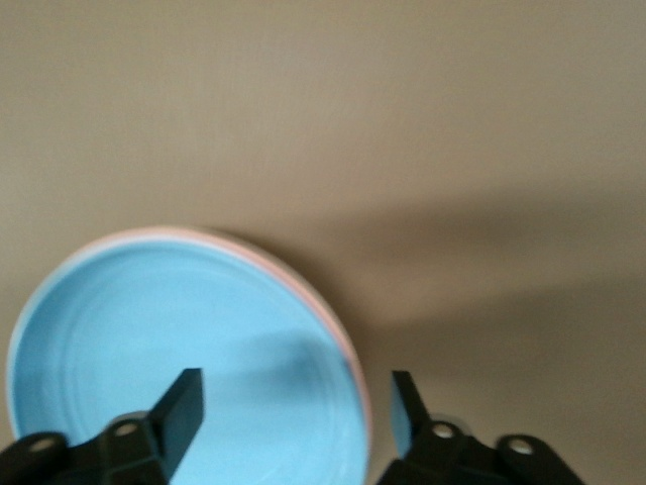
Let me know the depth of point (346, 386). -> 7.8 in
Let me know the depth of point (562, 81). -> 7.3 in
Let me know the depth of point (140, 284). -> 8.2 in
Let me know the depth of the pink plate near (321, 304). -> 8.0 in
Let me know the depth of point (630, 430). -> 8.3 in
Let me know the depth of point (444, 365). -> 8.6 in
